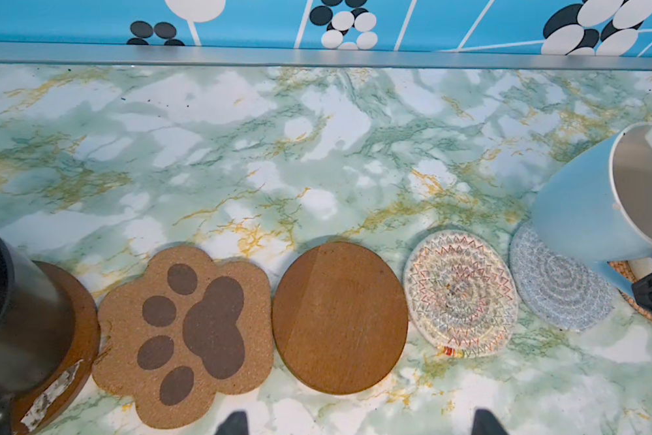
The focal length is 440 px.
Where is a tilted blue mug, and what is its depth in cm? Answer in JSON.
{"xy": [579, 210], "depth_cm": 31.0}
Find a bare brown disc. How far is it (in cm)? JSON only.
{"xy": [341, 315], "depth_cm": 34.8}
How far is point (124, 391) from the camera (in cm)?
29.7
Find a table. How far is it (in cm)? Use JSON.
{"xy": [43, 142], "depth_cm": 36.0}
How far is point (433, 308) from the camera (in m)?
0.371
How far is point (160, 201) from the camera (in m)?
0.362
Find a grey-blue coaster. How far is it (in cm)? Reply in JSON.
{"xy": [558, 287], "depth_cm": 40.7}
